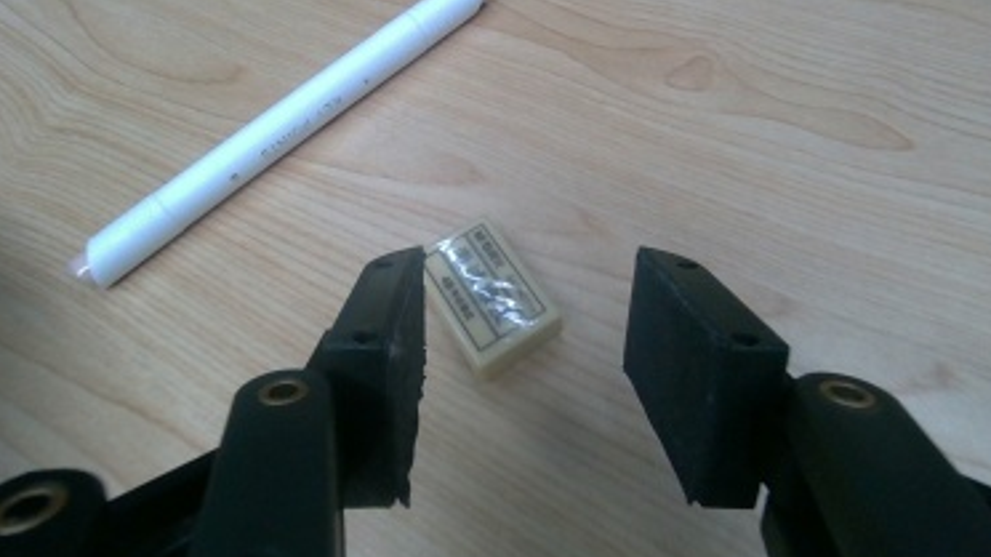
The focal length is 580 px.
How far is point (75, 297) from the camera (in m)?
0.160
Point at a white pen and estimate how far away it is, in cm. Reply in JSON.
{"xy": [286, 123], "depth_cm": 16.5}
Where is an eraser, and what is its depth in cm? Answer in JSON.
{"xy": [494, 297], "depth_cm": 13.0}
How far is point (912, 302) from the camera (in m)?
0.130
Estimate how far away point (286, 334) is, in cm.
14.6
